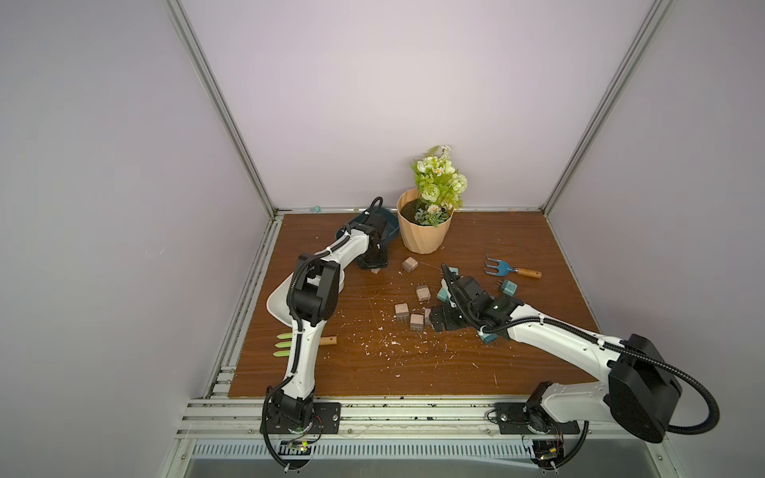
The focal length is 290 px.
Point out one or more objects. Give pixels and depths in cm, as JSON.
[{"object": "dark teal storage box", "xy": [391, 220], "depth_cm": 112.7}, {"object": "blue garden rake wooden handle", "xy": [504, 268], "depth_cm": 104.7}, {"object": "peach ribbed flower pot", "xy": [420, 238], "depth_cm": 99.1}, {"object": "green garden fork wooden handle", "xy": [324, 341], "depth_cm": 86.5}, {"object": "artificial green flower plant", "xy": [441, 187], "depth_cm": 92.1}]
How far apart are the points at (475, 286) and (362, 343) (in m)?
0.415
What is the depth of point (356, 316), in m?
0.934
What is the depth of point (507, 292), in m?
0.968
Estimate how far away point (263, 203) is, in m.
1.199
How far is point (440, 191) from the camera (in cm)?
91.2
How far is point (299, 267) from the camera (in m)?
0.608
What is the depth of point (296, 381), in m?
0.638
